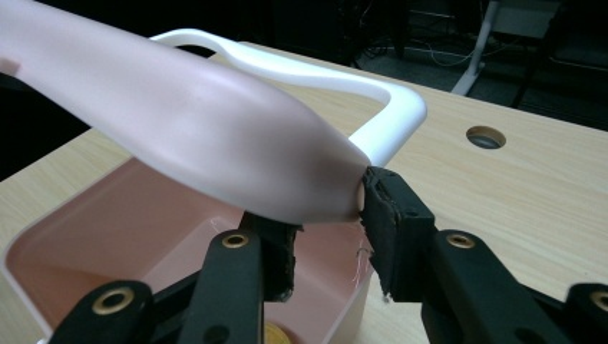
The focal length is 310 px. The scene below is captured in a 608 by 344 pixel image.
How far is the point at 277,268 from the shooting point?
75 millimetres

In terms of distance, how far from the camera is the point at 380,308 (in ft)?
0.93

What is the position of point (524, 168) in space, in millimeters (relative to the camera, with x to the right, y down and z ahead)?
(272, -4, 382)

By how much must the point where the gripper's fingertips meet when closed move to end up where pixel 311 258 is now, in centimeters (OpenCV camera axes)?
(-0.1, 7.9, 19.4)

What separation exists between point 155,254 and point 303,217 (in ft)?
0.99

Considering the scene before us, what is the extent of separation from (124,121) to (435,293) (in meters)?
0.09

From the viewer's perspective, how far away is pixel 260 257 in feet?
0.21

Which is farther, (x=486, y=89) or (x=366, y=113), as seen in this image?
(x=486, y=89)

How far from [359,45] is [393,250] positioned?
6.722 ft

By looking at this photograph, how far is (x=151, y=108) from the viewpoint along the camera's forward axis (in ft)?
0.25

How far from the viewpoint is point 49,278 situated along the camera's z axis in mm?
244

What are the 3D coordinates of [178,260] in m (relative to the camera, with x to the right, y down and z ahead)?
(-0.135, 0.096, 0.335)

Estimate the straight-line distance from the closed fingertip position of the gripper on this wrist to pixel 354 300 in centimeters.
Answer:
9.3

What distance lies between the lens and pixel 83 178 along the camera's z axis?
43.9cm

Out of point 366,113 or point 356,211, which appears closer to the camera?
point 356,211

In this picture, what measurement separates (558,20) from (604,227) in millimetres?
971

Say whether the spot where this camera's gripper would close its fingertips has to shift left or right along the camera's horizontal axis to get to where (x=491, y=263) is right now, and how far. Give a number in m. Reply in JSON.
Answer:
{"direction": "right", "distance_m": 0.029}

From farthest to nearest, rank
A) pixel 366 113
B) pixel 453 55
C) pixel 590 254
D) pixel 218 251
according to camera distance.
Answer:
1. pixel 453 55
2. pixel 366 113
3. pixel 590 254
4. pixel 218 251

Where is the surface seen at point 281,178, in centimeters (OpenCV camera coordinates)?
(-0.5, 0.2, 7.8)

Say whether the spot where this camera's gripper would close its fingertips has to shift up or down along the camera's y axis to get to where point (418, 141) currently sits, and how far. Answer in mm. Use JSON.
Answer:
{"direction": "up", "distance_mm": 49}

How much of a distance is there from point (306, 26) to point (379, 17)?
21.77 inches

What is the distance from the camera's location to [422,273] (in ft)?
0.24

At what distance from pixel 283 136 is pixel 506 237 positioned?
0.34 m

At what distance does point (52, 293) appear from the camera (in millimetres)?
242

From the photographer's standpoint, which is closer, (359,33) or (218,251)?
(218,251)

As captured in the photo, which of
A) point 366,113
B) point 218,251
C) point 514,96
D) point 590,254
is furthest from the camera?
point 514,96

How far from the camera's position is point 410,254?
7.3 cm
